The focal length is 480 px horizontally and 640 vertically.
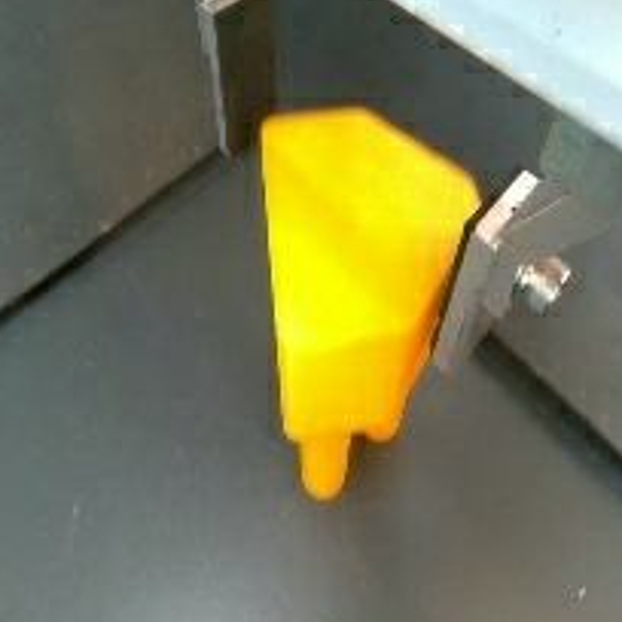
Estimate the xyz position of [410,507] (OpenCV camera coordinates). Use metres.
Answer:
(0.041, 0.061, 0.196)

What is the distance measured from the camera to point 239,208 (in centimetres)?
27.0

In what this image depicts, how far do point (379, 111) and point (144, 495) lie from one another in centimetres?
18.1

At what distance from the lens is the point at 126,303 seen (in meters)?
0.241

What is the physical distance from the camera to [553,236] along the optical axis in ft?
0.330

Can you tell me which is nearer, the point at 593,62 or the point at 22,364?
the point at 593,62

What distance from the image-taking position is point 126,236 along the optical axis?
260 millimetres

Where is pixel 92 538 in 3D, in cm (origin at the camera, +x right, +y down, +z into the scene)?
(-8.7, 6.8, 18.9)

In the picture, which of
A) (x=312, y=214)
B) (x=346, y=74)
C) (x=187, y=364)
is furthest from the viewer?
(x=346, y=74)

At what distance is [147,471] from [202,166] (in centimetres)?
13.9

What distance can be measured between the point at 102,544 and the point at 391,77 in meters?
0.212

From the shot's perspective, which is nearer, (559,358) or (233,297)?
(559,358)

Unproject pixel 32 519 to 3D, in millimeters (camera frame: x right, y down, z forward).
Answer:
(-114, 64, 191)

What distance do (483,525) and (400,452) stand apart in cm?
3.9

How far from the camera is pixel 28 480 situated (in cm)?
19.9

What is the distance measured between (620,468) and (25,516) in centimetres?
24.8

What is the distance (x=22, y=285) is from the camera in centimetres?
23.3

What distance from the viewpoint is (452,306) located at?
0.390ft

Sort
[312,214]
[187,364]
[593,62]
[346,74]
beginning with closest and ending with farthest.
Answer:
[593,62], [312,214], [187,364], [346,74]

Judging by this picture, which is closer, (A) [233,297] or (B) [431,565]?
(B) [431,565]

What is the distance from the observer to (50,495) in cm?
19.6

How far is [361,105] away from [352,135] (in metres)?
0.122

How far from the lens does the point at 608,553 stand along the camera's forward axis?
0.616 feet
